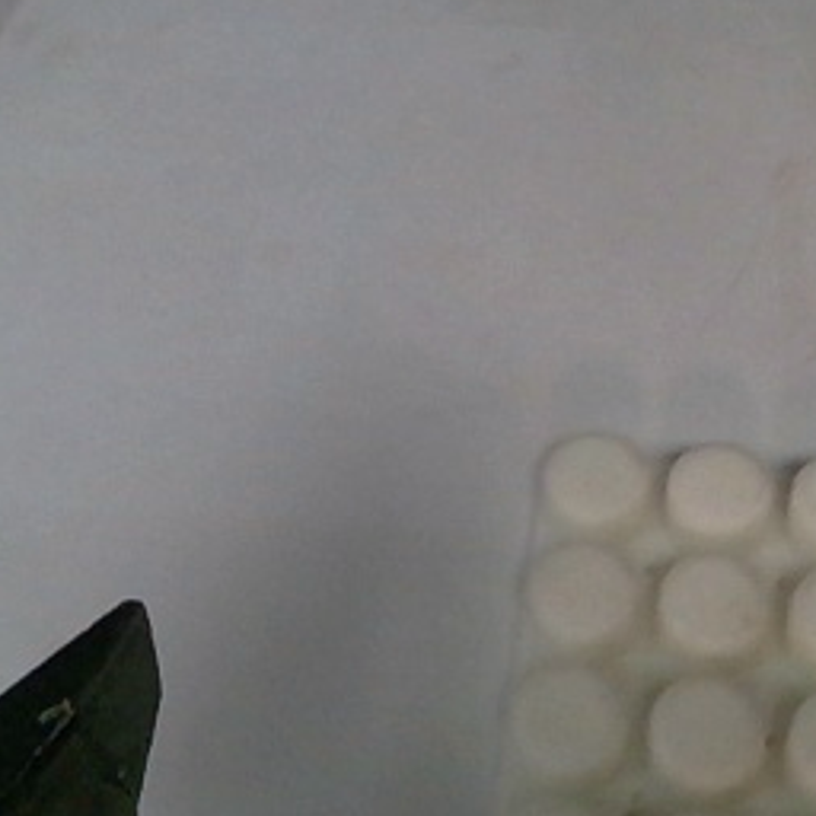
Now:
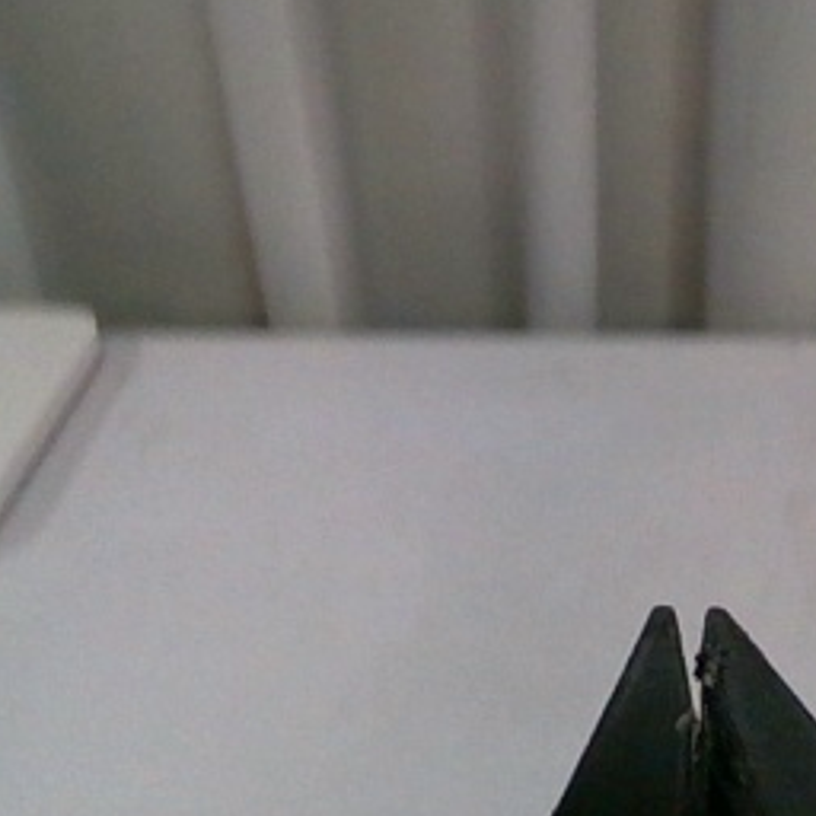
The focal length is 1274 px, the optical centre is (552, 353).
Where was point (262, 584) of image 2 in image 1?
[163, 242]
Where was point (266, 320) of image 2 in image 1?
out of view
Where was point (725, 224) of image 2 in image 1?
out of view
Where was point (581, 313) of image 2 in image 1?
out of view
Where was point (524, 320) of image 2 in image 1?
out of view
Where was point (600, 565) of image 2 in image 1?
[548, 235]
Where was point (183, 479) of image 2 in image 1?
[84, 109]
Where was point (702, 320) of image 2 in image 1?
out of view
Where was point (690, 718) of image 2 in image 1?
on the gripper
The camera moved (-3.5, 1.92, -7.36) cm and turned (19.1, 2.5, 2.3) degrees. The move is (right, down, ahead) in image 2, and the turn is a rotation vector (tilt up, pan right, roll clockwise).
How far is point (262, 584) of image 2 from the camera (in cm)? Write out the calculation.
In image 1: (163, 242)
Lens distortion: small
Corrected for the turn = (163, 242) rotated by (-19.1, -2.5, -2.3) degrees = (93, 693)
Shift in x = 93 − 262 = -169 px
Pixels from centre = 93 − 552 = -459 px
Depth = (focal length × move right − pixels from centre × move ahead) / shift = (1274 × (-3.5) − (-459) × (-7.36)) / (-169) = (-4459 − 3378.24) / (-169) = -7837.24 / (-169) = 46.4 cm
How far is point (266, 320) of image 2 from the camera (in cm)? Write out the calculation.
In image 1: out of view, so can't triangulate
Depth ≈ 67.6 cm
